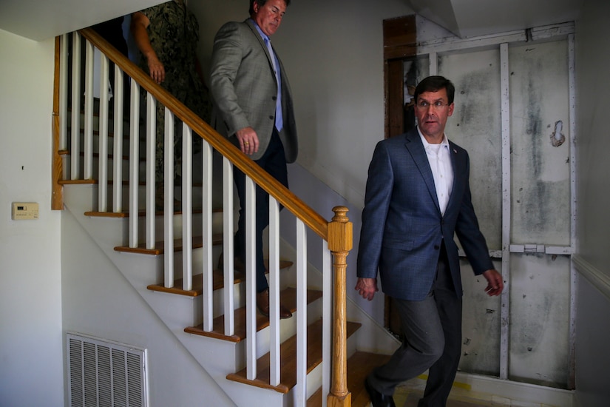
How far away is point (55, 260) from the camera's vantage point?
6.93 ft

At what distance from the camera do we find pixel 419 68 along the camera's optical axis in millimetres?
2377

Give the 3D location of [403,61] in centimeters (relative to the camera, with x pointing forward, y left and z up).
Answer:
(241, -63, 91)

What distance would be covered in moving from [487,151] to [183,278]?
6.11 feet

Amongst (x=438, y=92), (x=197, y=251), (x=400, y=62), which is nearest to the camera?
(x=438, y=92)

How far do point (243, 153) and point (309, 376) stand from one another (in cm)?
103

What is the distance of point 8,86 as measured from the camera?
1.88m

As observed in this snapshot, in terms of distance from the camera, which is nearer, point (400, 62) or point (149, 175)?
point (149, 175)

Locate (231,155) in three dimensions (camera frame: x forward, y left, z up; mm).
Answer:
(1627, 317, 207)

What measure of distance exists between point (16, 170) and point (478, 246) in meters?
2.37

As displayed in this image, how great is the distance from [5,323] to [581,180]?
3048mm

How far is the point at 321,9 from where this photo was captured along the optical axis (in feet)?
8.51

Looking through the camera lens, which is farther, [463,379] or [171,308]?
[463,379]

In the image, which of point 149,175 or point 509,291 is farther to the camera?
point 509,291

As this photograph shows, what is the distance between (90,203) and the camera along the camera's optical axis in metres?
2.03

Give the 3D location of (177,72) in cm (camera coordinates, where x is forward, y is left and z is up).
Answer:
(258, 88, 90)

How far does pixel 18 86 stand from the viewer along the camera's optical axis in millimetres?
1915

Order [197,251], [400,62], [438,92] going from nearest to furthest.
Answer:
[438,92] < [197,251] < [400,62]

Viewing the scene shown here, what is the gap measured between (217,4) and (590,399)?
3.43m

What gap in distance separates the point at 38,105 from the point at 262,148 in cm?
125

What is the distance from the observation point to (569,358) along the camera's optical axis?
210cm

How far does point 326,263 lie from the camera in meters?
1.51

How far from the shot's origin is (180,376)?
1.83 meters
